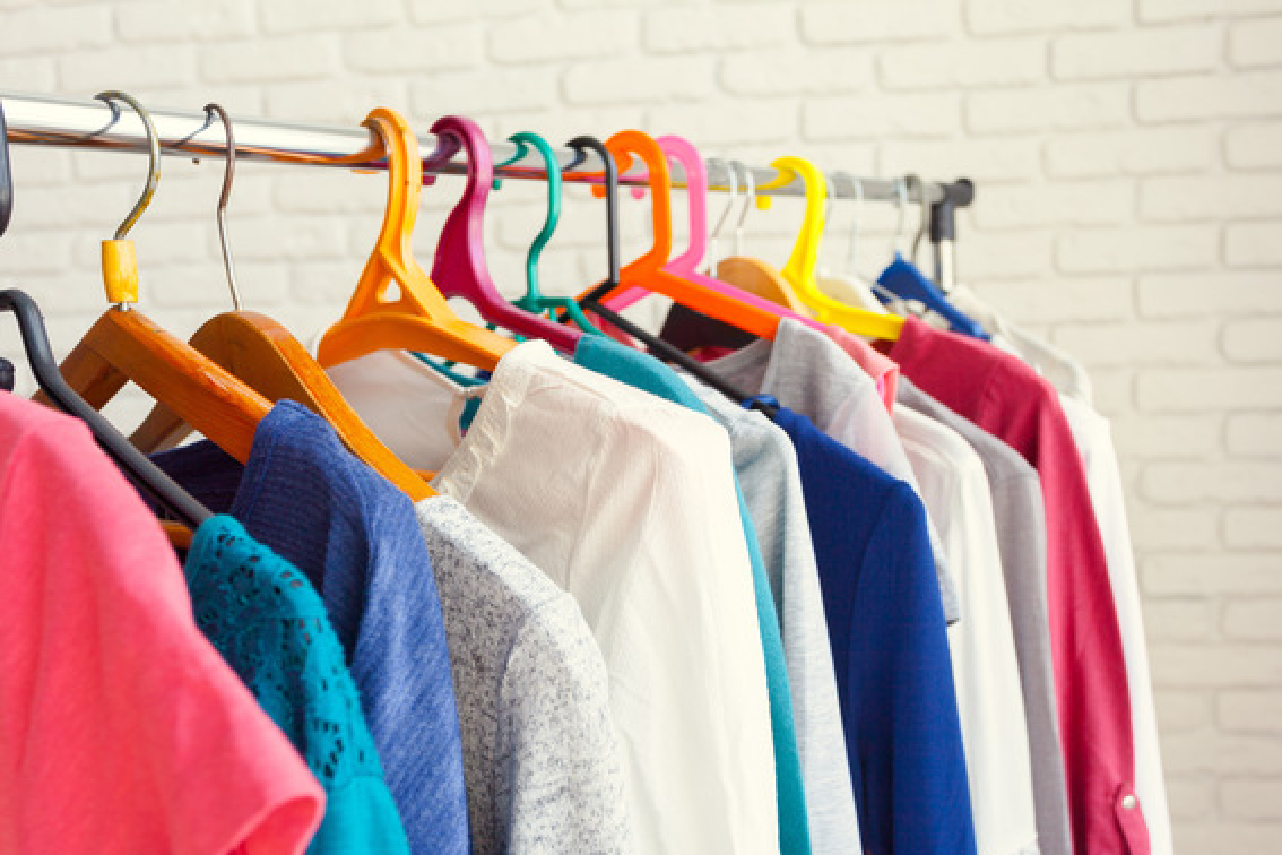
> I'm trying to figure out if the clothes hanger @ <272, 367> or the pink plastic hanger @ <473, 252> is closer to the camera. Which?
the clothes hanger
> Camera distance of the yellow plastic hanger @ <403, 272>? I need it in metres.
roughly 1.52 m
